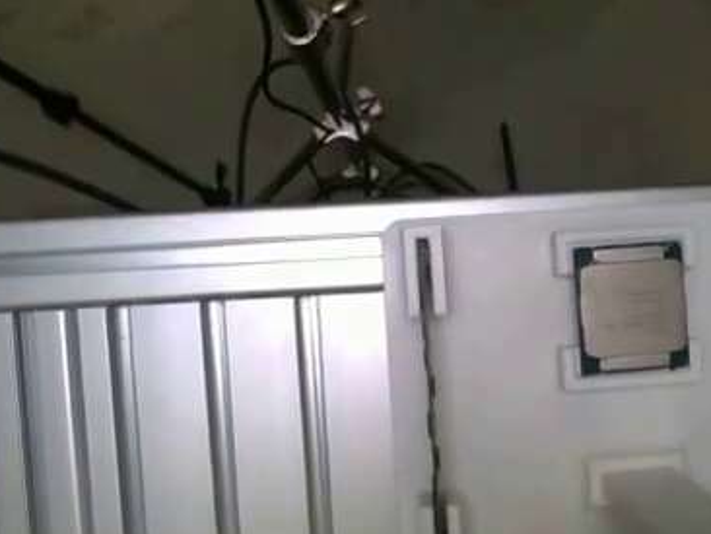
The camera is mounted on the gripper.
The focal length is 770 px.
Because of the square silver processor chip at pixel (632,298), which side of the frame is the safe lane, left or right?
Left
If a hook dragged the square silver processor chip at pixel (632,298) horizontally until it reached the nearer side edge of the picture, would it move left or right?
Right
